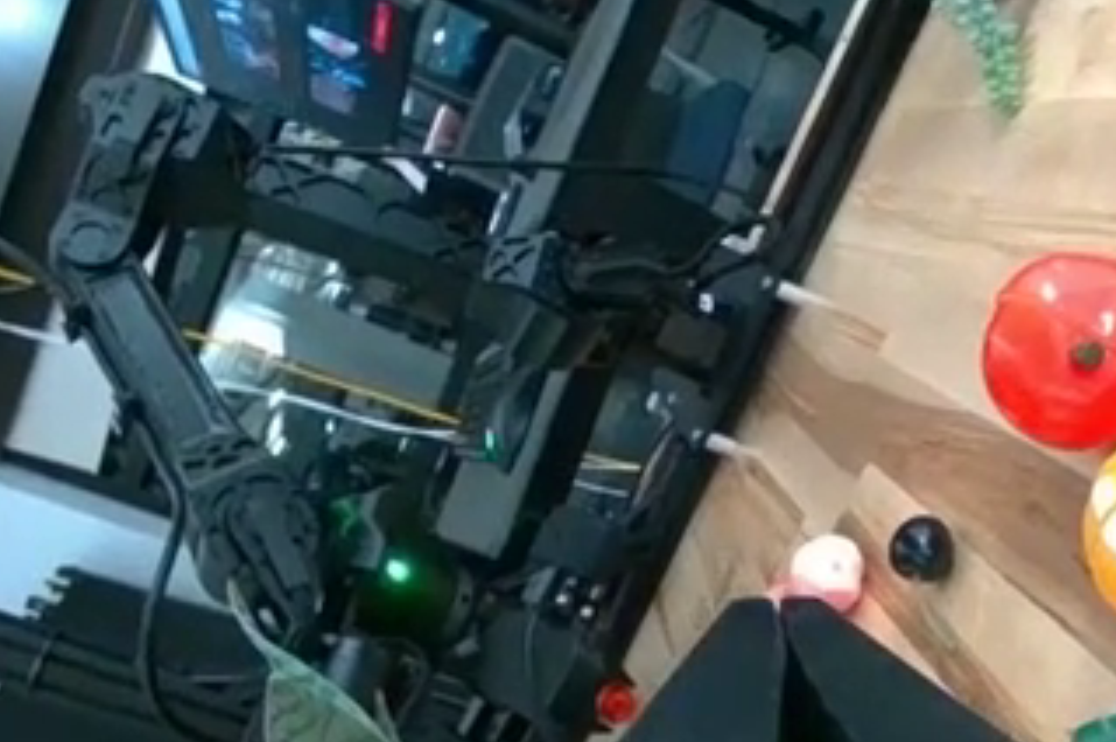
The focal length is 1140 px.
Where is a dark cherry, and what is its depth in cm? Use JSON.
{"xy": [925, 537], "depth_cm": 42.9}
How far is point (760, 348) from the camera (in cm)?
75.3
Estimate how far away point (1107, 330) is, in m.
0.335
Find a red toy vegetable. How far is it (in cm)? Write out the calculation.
Position in the image: (1082, 337)
Edges: (1079, 257), (1079, 446)
Size in pixels = 446 - 257 = 189 px
True size ≈ 5.8 cm
Distance from the camera = focal length * true size / size in pixels = 1140 * 5.8 / 189 = 35.0 cm
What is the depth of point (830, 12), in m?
3.621
